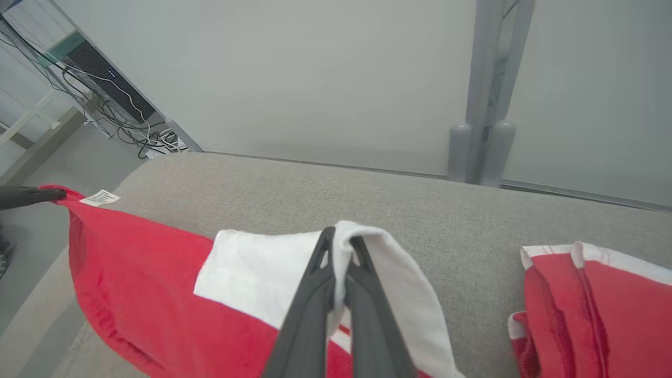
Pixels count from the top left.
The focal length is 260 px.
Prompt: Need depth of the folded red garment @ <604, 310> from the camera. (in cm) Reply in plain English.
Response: The folded red garment @ <604, 310> is at a depth of 14.7 cm.

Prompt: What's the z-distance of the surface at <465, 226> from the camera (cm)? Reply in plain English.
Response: The surface at <465, 226> has a depth from the camera of 26.0 cm.

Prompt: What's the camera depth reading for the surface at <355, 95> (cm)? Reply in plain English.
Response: The camera is separated from the surface at <355, 95> by 54.3 cm.

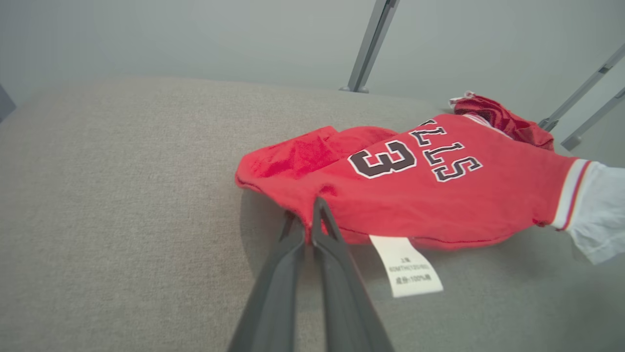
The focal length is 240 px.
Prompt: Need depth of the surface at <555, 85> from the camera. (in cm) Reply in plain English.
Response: The surface at <555, 85> is at a depth of 91.6 cm.

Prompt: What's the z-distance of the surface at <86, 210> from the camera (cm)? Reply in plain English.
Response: The surface at <86, 210> has a depth from the camera of 20.6 cm.

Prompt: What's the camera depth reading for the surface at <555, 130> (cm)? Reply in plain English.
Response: The camera is separated from the surface at <555, 130> by 102.5 cm.

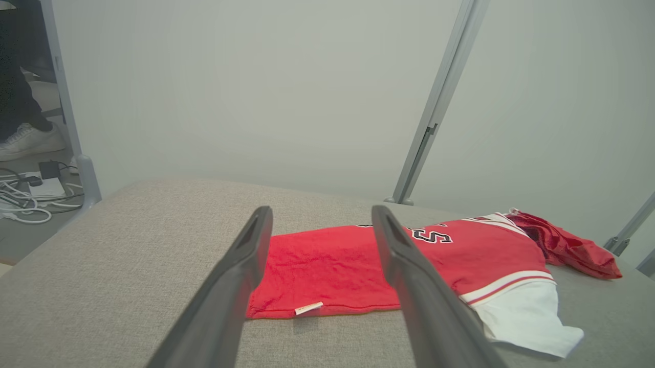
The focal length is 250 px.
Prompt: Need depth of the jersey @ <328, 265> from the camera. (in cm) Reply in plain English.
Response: The jersey @ <328, 265> is at a depth of 28.6 cm.

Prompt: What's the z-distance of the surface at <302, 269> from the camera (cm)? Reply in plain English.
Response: The surface at <302, 269> has a depth from the camera of 27.9 cm.

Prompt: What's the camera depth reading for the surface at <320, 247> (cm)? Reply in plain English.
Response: The camera is separated from the surface at <320, 247> by 29.4 cm.

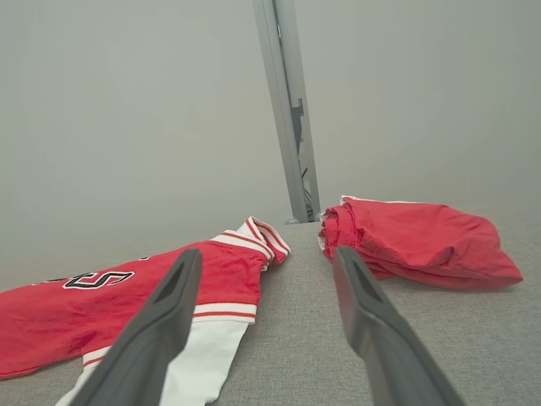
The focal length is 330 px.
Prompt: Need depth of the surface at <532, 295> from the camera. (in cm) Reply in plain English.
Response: The surface at <532, 295> is at a depth of 26.5 cm.

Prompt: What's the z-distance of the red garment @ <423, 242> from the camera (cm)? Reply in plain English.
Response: The red garment @ <423, 242> has a depth from the camera of 28.6 cm.

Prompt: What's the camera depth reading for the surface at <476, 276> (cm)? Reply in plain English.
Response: The camera is separated from the surface at <476, 276> by 26.5 cm.

